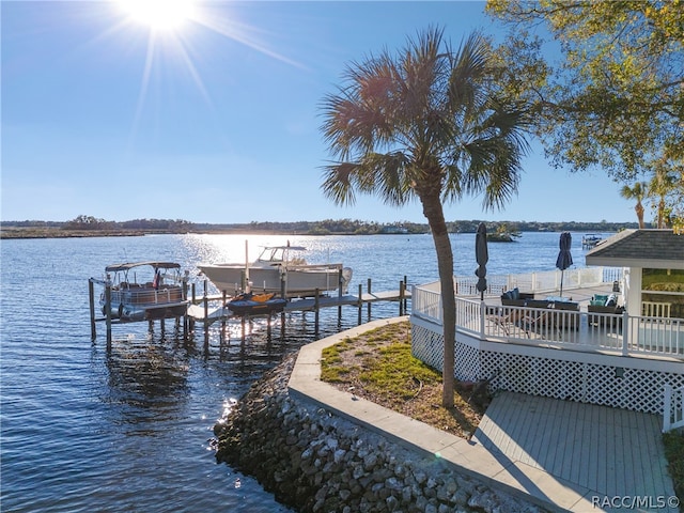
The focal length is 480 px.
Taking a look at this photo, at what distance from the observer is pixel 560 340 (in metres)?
10.6

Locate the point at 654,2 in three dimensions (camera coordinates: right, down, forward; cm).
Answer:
(561, -455, 861)

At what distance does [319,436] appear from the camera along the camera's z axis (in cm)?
918

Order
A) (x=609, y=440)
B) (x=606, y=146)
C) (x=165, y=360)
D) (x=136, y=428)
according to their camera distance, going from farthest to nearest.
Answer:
1. (x=165, y=360)
2. (x=136, y=428)
3. (x=606, y=146)
4. (x=609, y=440)

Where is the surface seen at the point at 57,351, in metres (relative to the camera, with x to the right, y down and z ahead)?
(-12.08, 4.01, 20.36)

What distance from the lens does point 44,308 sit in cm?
3041

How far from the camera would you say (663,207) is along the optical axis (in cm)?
948

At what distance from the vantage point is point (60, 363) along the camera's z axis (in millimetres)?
18438

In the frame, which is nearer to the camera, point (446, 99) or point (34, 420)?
point (446, 99)

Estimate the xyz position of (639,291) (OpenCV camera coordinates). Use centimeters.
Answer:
(647, 76, 1044)

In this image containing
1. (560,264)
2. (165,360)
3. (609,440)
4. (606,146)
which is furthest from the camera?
(165,360)

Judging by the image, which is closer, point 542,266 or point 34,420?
point 34,420

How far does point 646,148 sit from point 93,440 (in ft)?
45.7

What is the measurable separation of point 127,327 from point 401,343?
1720 centimetres

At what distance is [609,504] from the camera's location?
6.23 metres

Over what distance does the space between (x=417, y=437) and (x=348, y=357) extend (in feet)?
16.1

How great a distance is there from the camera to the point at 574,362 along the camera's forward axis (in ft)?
32.4

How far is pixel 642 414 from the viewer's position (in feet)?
30.5

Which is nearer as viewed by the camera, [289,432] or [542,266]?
[289,432]

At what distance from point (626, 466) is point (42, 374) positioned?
1801cm

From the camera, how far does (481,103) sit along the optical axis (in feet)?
28.1

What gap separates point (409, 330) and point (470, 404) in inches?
252

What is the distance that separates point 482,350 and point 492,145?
4.67 m
